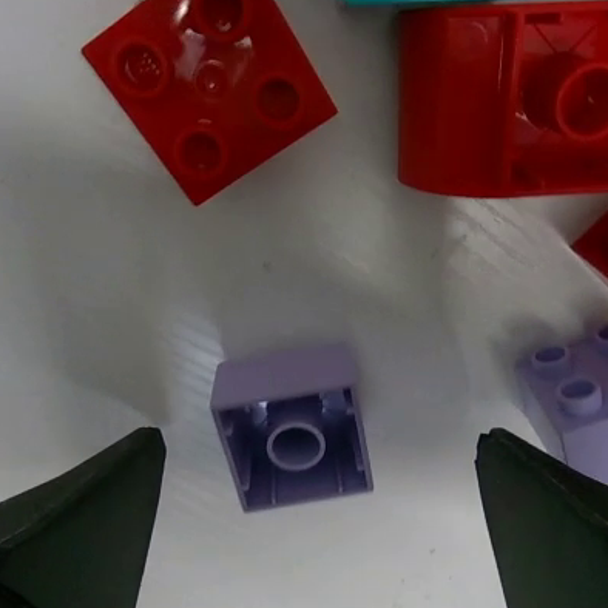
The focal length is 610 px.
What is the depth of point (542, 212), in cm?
13.5
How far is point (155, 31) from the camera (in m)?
0.098
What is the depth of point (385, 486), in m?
0.171
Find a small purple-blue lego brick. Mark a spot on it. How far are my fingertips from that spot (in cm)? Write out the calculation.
Where the fingertips would meet: at (317, 443), depth ~ 14.9 cm
Small purple-blue lego brick: at (289, 420), depth ~ 13.7 cm
Ahead = object depth - fingertip depth = 13.7 - 14.9 = -1.2 cm
Right of the fingertips ~ -0.6 cm
Down from the fingertips ~ -0.7 cm
Distance = sqrt(ahead**2 + right**2 + down**2) = sqrt((-1.2)**2 + (-0.6)**2 + (-0.7)**2) = 1.5 cm
